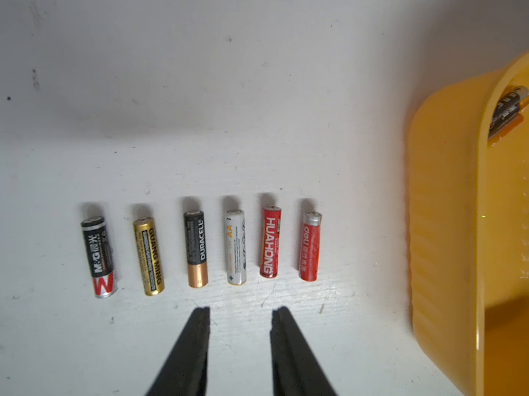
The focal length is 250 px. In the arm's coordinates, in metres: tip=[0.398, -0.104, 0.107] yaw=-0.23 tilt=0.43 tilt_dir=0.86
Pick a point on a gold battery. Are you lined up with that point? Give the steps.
Gold battery: pixel (144, 226)
Going straight down, the gripper lands at: (217, 236)
Gap right in the image ≈ -0.048 m
Gap up in the image ≈ 0.013 m
Image right, in the arm's axes = (cos(yaw), sin(yaw)) = (cos(-0.23), sin(-0.23)) = (0.974, -0.228)
Image up, in the arm's axes = (-sin(yaw), cos(yaw)) = (0.228, 0.974)
Move = gap right × image right + gap up × image up = -0.048 × (0.974, -0.228) + 0.013 × (0.228, 0.974) = (-0.044, 0.024) m
Target = tip + move = (0.398, -0.104) + (-0.044, 0.024) = (0.354, -0.080) m
Distance to move = √((-0.044)² + 0.024²) = 0.050 m
Lined up (within 0.02 m)? 0.050 ≥ 0.02, so no
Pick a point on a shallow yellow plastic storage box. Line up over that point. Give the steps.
Shallow yellow plastic storage box: pixel (509, 204)
Going straight down, the gripper lands at: (217, 236)
Gap right in the image ≈ 0.260 m
Gap up in the image ≈ 0.012 m
Image right, in the arm's axes = (cos(yaw), sin(yaw)) = (cos(-0.23), sin(-0.23)) = (0.974, -0.228)
Image up, in the arm's axes = (-sin(yaw), cos(yaw)) = (0.228, 0.974)
Move = gap right × image right + gap up × image up = 0.260 × (0.974, -0.228) + 0.012 × (0.228, 0.974) = (0.256, -0.048) m
Target = tip + move = (0.398, -0.104) + (0.256, -0.048) = (0.654, -0.152) m
Distance to move = √(0.256² + (-0.048)²) = 0.260 m
Lined up already (within 0.02 m)? 0.260 ≥ 0.02, so no
